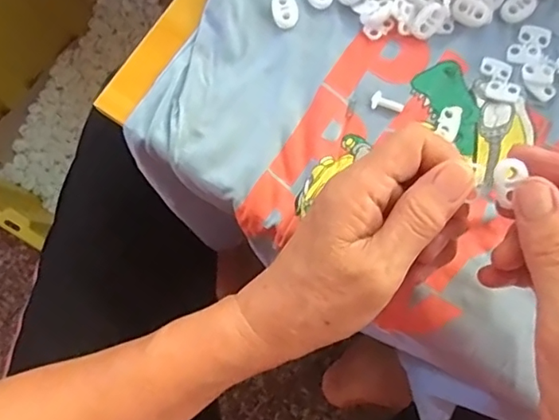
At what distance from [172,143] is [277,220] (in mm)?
78

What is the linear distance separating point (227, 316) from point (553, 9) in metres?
0.274

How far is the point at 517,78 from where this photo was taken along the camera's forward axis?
337mm

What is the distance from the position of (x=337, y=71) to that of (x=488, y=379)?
0.199 meters

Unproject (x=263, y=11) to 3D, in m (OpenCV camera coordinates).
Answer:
(-0.010, -0.124, 0.342)

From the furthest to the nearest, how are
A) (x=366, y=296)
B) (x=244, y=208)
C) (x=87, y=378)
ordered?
(x=244, y=208), (x=87, y=378), (x=366, y=296)

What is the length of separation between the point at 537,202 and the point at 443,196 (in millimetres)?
38

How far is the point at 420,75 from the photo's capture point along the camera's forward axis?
33.8 centimetres

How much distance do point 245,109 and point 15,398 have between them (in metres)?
0.201

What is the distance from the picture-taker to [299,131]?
0.328 m

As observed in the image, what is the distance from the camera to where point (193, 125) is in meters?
0.329

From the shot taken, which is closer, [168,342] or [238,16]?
[168,342]

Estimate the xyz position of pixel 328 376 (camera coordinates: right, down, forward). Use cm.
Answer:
(6.8, 23.1, 76.9)

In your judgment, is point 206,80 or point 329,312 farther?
point 206,80

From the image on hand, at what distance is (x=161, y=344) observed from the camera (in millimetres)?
274

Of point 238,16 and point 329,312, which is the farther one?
point 238,16

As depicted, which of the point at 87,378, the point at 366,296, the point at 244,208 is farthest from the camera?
the point at 244,208

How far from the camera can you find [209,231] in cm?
41.8

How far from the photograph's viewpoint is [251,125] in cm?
32.9

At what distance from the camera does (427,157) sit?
10.14 inches

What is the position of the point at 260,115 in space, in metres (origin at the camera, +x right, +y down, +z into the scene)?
(-0.011, -0.057, 0.330)

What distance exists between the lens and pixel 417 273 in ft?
0.912
